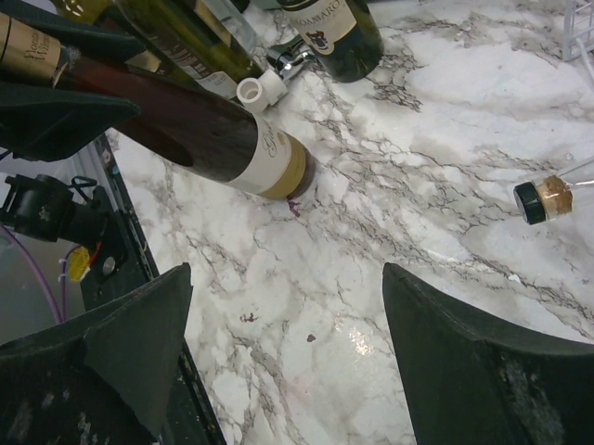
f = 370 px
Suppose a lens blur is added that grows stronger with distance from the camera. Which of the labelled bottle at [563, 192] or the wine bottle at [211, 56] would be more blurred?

The wine bottle.

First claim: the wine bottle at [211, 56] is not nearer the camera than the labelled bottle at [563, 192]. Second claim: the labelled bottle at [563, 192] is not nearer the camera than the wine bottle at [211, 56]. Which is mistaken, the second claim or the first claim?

The second claim.

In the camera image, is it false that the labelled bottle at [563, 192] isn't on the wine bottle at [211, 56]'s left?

No.

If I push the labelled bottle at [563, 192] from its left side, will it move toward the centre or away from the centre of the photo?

Away from the centre.

